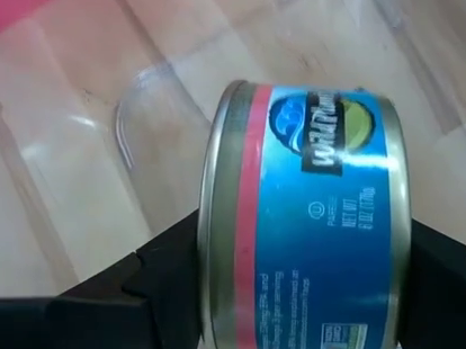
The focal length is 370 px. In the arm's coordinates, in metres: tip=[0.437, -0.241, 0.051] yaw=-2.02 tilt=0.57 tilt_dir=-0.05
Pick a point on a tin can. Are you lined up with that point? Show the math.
Tin can: at (299, 226)
Spot straight below the gripper: (298, 223)
Error right in the picture ~ 0.004 m
Error up in the picture ~ 0.000 m
Picture right, in the arm's axes = (cos(yaw), sin(yaw)) = (cos(-2.02), sin(-2.02)) = (-0.434, -0.901)
Picture up, in the arm's axes = (-sin(yaw), cos(yaw)) = (0.901, -0.434)
Move = error right * picture right + error up * picture up = 0.004 * (-0.434, -0.901) + 0.000 * (0.901, -0.434) = (-0.002, -0.004) m
Target = tip + move = (0.437, -0.241) + (-0.002, -0.004) = (0.435, -0.245) m
Distance to move = sqrt((-0.002)**2 + (-0.004)**2) = 0.004 m
Lined up (within 0.02 m)? 0.004 < 0.02, so yes
